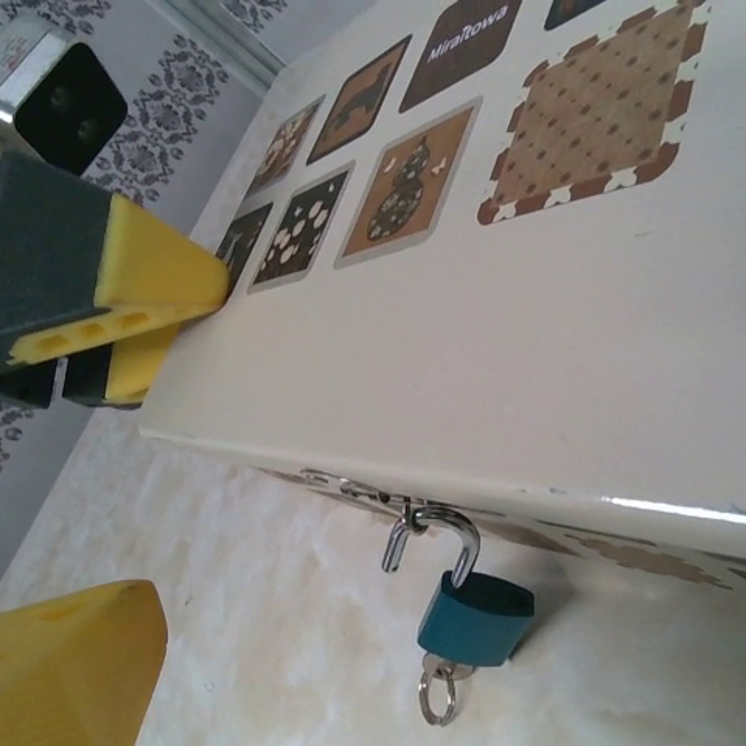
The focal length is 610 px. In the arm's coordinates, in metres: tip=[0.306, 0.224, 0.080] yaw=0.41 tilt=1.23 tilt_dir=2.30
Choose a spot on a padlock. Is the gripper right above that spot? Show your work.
Padlock: pixel (477, 617)
Spot straight below the gripper: (677, 680)
Offset right in the picture: about -0.035 m
Offset up in the picture: about 0.015 m
Picture right, in the arm's axes = (cos(yaw), sin(yaw)) = (cos(0.41), sin(0.41)) = (0.917, 0.399)
Picture up, in the arm's axes = (-sin(yaw), cos(yaw)) = (-0.399, 0.917)
Move = offset right * picture right + offset up * picture up = -0.035 * (0.917, 0.399) + 0.015 * (-0.399, 0.917) = (-0.038, 0.000) m
Goal = tip + move = (0.306, 0.224) + (-0.038, 0.000) = (0.268, 0.224) m
Length of the move = sqrt((-0.038)^2 + 0.000^2) = 0.038 m
Lined up (within 0.02 m)? 0.038 >= 0.02, so no
